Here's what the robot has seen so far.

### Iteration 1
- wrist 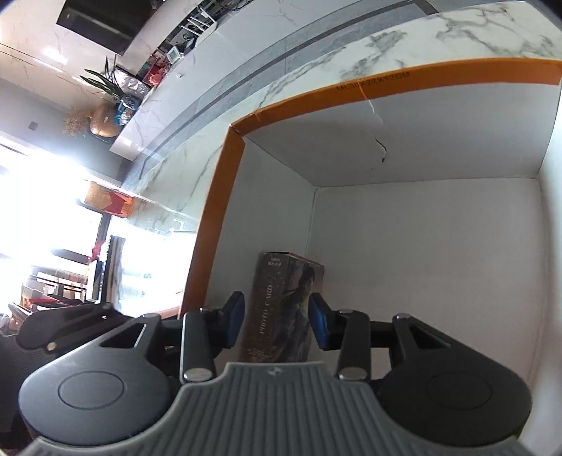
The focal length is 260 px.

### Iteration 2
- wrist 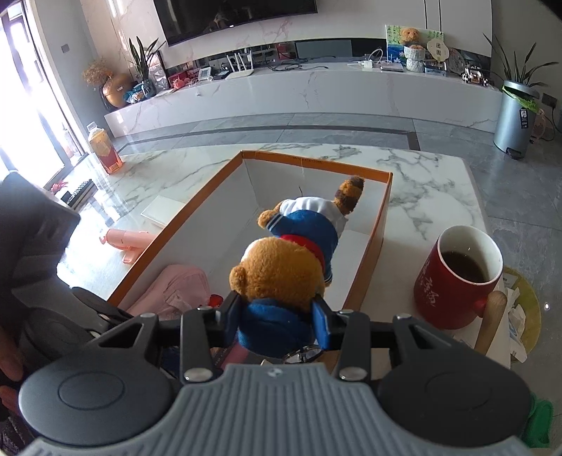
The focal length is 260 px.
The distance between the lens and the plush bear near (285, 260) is 120 millimetres.
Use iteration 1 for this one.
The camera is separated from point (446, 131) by 141 millimetres.
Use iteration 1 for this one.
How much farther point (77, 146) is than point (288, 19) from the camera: 965 millimetres.
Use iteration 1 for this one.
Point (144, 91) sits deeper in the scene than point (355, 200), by 1545 millimetres.
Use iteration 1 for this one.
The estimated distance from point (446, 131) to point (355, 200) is 107 millimetres.
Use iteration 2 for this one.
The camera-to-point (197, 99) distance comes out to 1813 millimetres.
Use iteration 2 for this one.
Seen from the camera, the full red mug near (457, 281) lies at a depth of 201 millimetres.
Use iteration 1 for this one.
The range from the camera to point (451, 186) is 174 millimetres.
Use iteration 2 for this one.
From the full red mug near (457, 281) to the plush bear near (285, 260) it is 186 millimetres.
